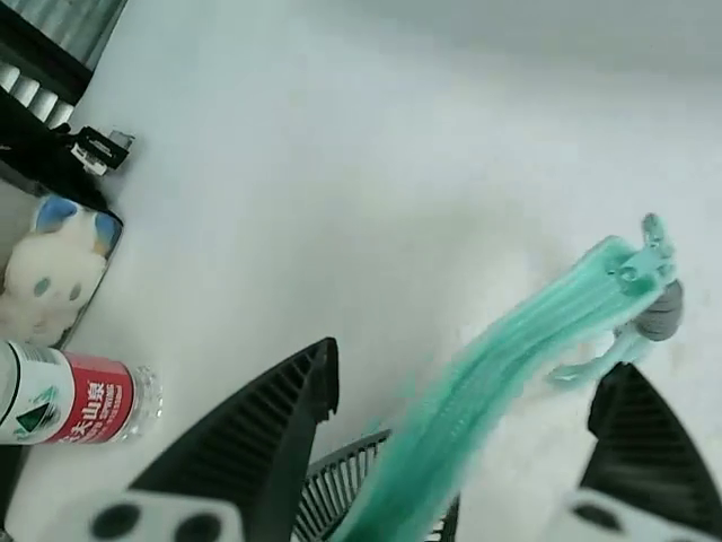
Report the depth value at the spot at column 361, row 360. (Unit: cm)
35.8 centimeters
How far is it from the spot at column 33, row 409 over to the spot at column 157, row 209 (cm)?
21.4 centimeters
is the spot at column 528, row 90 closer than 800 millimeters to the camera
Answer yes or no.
Yes
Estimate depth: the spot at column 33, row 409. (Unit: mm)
313 millimeters
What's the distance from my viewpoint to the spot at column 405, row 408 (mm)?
337 millimeters
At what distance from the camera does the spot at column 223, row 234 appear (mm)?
436 millimeters
